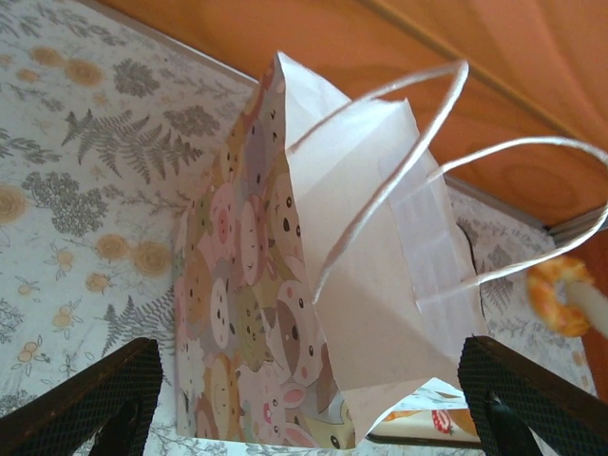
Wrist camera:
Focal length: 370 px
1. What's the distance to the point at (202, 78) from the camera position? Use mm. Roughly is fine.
539
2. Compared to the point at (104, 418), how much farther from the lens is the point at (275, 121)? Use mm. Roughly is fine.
129
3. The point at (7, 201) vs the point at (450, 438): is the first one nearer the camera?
yes
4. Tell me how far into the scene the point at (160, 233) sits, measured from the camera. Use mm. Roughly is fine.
413
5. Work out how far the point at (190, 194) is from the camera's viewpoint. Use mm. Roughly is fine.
451
